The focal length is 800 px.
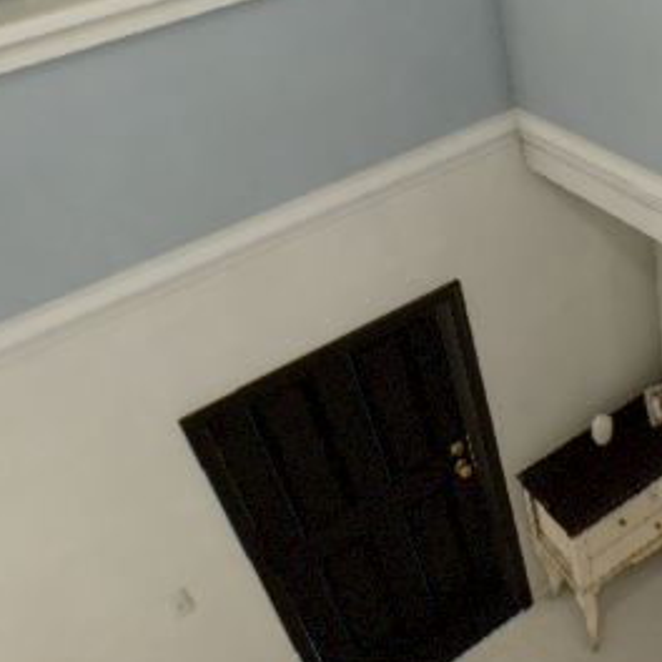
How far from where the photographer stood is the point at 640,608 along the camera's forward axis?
4.17 meters

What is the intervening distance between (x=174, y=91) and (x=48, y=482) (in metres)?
1.33

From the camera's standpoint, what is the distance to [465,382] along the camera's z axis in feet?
11.4

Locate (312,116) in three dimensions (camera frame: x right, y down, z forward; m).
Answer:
(-0.05, -0.70, 2.60)

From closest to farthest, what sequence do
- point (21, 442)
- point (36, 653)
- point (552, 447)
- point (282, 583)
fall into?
point (21, 442) → point (36, 653) → point (282, 583) → point (552, 447)

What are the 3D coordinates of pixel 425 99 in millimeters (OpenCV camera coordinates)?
(329, -811, 2709)

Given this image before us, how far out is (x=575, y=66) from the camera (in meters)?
2.37

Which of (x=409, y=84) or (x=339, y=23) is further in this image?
(x=409, y=84)

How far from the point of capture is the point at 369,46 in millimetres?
2544

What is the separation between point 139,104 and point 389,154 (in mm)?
828

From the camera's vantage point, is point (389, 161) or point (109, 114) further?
point (389, 161)

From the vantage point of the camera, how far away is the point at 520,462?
12.6 ft

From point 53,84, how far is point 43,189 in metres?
0.30

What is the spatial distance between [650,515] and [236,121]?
2.64m

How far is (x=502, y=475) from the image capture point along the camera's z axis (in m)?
3.79

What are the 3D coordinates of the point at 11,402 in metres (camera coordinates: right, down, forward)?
(-0.91, 0.18, 2.73)

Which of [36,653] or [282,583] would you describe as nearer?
[36,653]

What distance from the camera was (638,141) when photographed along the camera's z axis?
2251mm

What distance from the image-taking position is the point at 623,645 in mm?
4062

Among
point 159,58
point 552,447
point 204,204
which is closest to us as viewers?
point 159,58

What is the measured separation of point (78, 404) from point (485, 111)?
1.66m

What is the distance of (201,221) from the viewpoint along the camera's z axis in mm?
2650

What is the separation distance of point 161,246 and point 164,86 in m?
0.51
